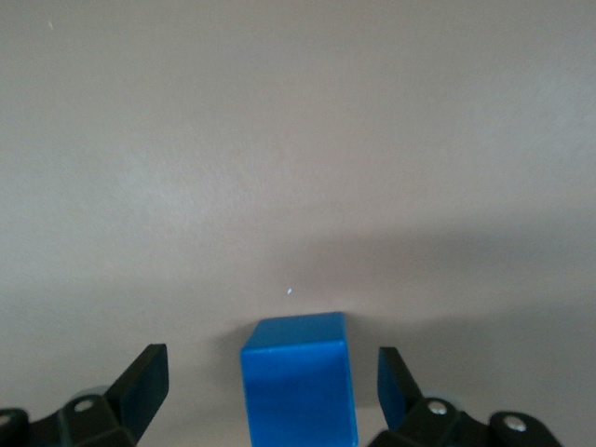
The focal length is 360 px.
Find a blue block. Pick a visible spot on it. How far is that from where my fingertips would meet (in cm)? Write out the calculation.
Where the fingertips would meet: at (276, 356), depth ≈ 16.4 cm
Blue block: at (294, 358), depth ≈ 16.4 cm
Ahead = object depth − fingertip depth = 16.4 − 16.4 = 0.0 cm
Right of the fingertips ≈ 0.8 cm
Down from the fingertips ≈ 0.1 cm
Distance = √(ahead² + right² + down²) = √(0.0² + 0.8² + 0.1²) = 0.8 cm
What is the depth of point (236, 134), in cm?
21.1
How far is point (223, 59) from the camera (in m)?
0.210
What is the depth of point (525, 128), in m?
0.199
